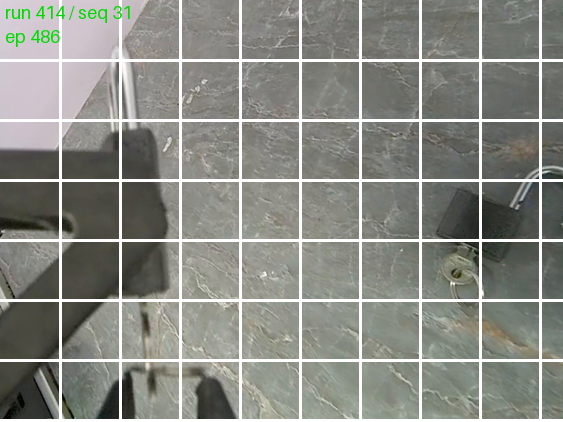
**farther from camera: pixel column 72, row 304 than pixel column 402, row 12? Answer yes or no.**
No

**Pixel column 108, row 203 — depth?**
Around 6.8 cm

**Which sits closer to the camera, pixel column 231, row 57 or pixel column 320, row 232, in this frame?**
Pixel column 320, row 232

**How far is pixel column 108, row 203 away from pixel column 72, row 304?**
Around 1.6 cm

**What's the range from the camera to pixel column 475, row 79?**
Around 31.9 cm

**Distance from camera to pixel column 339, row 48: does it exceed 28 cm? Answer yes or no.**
Yes

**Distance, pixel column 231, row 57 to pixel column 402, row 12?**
Around 14.8 cm

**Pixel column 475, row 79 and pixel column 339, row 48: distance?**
Around 9.9 cm

